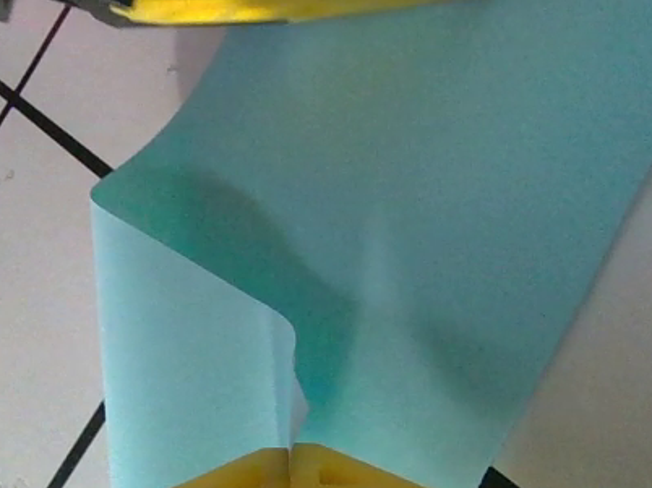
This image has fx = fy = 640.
what depth is pixel [626, 417] at
(in inches) Just the number. Answer: 3.6
how far away is pixel [633, 174] from the camera in this shot
(in inches) Just the number. Answer: 4.0
Tell me which of pixel [597, 393] and pixel [312, 318] is more distant from the lens. Answer: pixel [312, 318]
How far into the scene is pixel [497, 187], counting from the camera? (in inches) Just the number. Answer: 4.3
How much distance lies between pixel [137, 483] and pixel [497, 187], point to point? (in inches) Just the number. Answer: 3.4
Not the pixel distance, the real one: how far is pixel [626, 417] from pixel [312, 318]? (in inches) Just the number. Answer: 2.1
